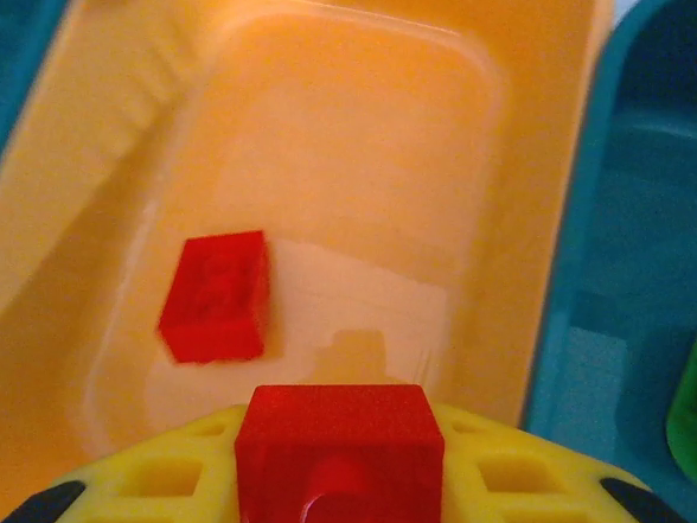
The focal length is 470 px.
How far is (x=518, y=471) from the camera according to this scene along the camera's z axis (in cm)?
7.1

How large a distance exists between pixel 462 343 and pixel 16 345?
0.152m

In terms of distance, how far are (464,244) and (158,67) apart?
14.2cm

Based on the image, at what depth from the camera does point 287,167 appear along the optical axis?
0.196m

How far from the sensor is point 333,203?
0.192 m

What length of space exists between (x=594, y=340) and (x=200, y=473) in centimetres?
15.7

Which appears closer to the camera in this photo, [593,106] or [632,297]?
[593,106]

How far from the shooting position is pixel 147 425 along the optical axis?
175mm

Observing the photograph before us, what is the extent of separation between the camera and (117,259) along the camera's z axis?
0.183 meters

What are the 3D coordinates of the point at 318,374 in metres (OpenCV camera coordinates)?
(-0.012, 0.043, 0.177)

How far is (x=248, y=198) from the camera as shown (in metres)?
0.193

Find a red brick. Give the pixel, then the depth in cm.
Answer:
[339, 444], 6.8 cm

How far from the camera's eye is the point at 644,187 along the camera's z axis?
0.188 metres

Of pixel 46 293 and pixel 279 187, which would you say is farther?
pixel 279 187

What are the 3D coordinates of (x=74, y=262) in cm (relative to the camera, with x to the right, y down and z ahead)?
(-10.0, 0.0, 16.6)

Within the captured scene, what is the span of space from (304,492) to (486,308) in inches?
4.20

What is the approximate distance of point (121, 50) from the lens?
6.41 inches
